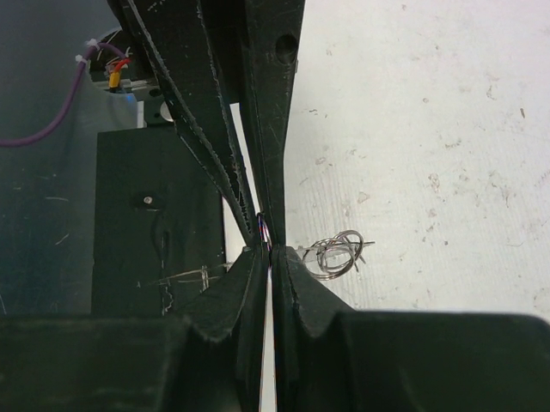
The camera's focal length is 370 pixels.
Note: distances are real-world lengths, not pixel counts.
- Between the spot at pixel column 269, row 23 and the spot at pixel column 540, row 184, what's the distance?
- Approximately 399 mm
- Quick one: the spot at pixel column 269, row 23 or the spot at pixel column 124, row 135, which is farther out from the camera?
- The spot at pixel column 124, row 135
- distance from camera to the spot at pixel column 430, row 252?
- Approximately 374 mm
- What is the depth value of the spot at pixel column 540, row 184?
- Approximately 394 mm
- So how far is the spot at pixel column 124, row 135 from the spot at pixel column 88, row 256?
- Approximately 137 mm
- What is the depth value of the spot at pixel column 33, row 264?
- Approximately 375 mm
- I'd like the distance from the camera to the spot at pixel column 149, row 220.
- Approximately 384 mm
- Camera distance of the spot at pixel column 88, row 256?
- Approximately 377 mm
